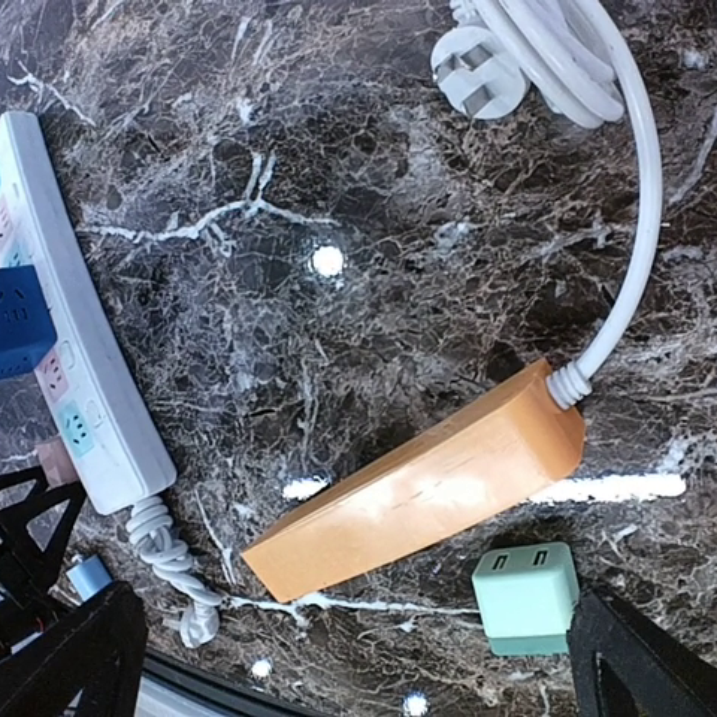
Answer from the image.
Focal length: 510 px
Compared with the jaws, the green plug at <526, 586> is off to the right.
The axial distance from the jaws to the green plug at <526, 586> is 6.5 centimeters.
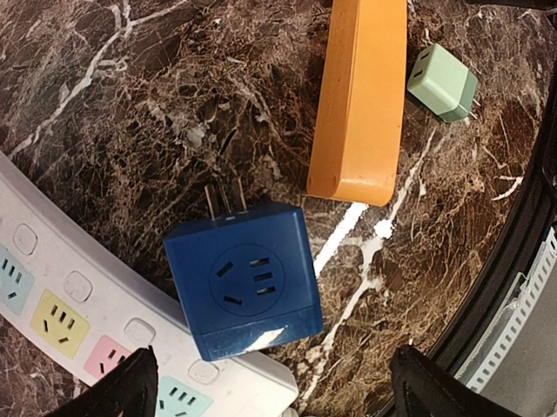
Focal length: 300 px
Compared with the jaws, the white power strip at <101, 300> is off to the left.
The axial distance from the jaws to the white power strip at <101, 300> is 4.2 centimeters.
